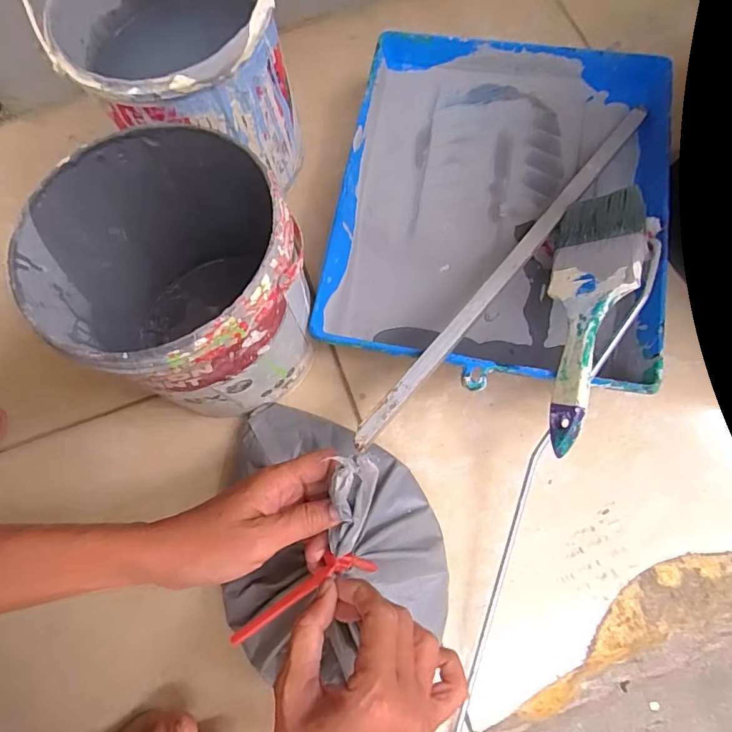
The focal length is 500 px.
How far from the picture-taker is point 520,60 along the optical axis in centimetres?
52.8

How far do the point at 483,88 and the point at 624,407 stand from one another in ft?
1.193

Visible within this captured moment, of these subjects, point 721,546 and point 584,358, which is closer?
point 584,358

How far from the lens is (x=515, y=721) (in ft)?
1.316

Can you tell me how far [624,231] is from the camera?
0.392 metres

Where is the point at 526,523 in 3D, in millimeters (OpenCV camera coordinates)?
(142, 138, 440)

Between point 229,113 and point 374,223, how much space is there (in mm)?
163

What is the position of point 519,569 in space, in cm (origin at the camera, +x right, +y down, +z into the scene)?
(13.3, 17.6, 43.2)

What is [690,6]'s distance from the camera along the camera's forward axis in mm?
596

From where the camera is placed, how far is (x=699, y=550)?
0.427 m

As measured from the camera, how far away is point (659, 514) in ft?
1.434

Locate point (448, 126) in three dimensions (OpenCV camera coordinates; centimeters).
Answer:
(8.8, -25.4, 53.1)

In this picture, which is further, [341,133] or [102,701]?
[341,133]

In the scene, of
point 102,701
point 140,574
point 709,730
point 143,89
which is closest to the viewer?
point 140,574

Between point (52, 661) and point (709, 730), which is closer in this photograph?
point (52, 661)

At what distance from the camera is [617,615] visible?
16.40 inches

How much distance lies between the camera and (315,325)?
17.14 inches

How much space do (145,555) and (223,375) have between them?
0.428 ft

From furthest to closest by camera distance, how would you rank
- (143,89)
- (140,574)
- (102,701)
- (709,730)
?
(709,730)
(102,701)
(143,89)
(140,574)

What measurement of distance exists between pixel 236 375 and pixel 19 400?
28.3cm

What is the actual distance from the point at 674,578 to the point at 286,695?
340mm

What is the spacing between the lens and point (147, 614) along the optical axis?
43.9 cm

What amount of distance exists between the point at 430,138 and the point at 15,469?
1.724 ft
